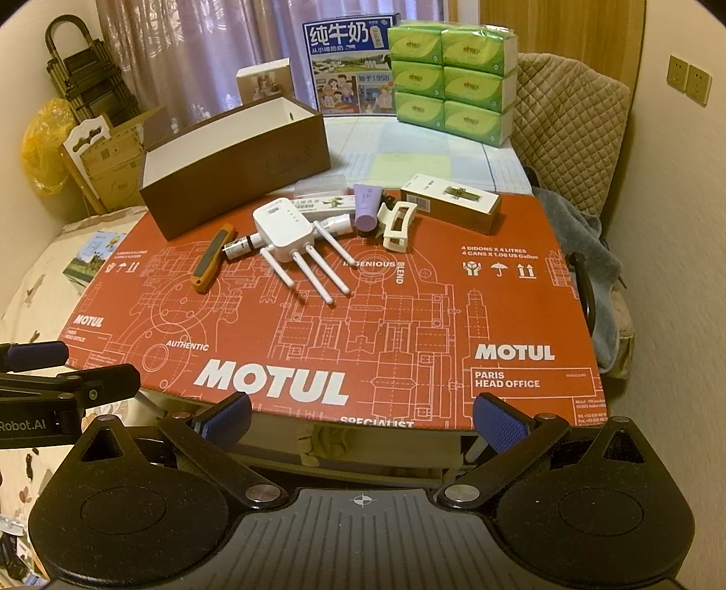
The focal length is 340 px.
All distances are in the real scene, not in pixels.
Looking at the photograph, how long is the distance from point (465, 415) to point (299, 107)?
0.63m

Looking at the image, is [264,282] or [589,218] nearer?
[264,282]

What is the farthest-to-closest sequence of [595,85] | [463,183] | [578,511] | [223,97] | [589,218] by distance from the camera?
1. [223,97]
2. [589,218]
3. [595,85]
4. [463,183]
5. [578,511]

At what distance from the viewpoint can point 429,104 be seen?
2.086ft

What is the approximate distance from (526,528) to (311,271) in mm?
415

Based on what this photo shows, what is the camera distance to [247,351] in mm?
365

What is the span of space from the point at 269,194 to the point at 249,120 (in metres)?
0.26

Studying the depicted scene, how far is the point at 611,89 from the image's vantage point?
56.8 cm

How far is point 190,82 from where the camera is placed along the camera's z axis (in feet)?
4.61

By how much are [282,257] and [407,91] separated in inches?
20.50

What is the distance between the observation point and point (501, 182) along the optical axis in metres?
0.53

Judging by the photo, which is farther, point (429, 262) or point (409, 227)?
point (409, 227)

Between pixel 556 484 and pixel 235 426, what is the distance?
10.0 cm

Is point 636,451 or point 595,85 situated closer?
point 636,451

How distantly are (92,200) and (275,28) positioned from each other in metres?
1.21

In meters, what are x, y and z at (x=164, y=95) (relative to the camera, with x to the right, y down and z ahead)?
(-1.189, -1.293, 1.443)

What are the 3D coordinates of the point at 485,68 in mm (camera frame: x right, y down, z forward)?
(232, -466, 491)

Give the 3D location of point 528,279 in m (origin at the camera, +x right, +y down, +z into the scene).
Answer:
(0.207, -0.043, 0.391)

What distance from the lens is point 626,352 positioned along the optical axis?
67.9 cm

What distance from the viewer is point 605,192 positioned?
0.79 metres

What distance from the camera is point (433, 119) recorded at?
0.66m

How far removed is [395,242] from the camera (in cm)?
43.8

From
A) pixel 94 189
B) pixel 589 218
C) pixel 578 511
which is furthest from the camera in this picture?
pixel 94 189
